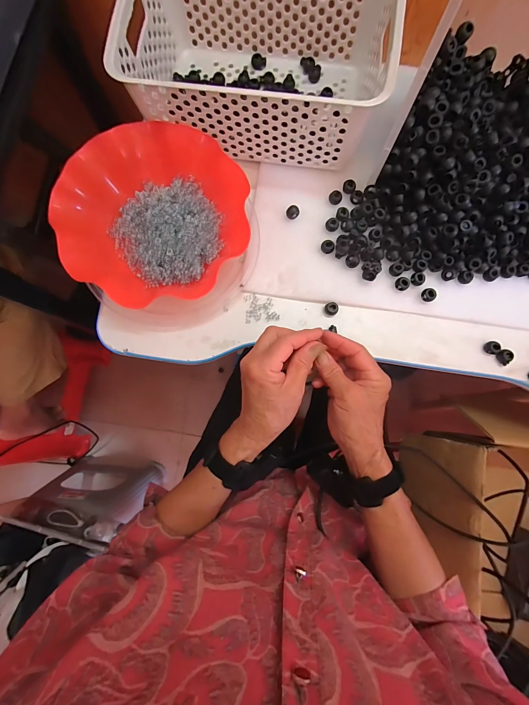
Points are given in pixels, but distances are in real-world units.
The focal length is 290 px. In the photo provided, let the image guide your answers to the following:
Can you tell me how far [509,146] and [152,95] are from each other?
16.31 inches

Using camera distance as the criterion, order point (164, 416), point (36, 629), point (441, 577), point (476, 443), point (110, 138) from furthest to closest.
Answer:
point (164, 416) > point (476, 443) > point (110, 138) > point (441, 577) > point (36, 629)

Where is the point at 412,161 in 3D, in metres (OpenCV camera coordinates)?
(0.176, -0.228, 0.347)

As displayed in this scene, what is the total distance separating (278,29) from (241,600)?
2.183 ft

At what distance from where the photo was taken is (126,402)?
3.369ft

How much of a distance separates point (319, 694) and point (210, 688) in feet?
0.215

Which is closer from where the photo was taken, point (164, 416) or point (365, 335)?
point (365, 335)

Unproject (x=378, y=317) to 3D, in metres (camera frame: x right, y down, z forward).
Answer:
(0.155, -0.048, 0.396)

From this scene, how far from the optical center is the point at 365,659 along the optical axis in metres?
0.209

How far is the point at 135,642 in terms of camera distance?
19.0cm

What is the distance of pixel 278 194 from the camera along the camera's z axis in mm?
401

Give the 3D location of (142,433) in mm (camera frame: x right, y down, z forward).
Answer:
(-449, 301, 1075)

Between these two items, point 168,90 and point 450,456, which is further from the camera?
point 450,456

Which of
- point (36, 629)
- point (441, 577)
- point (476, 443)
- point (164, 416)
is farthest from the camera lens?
point (164, 416)

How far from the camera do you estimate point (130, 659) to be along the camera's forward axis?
0.183 metres

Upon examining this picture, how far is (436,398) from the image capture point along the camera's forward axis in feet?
3.019

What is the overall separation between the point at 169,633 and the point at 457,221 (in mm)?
497

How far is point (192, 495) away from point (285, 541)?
108 millimetres

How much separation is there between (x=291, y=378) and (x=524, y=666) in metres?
0.627

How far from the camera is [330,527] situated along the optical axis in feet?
1.265

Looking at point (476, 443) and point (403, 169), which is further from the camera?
point (476, 443)

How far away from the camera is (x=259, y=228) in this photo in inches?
15.62

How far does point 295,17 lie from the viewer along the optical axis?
391 millimetres
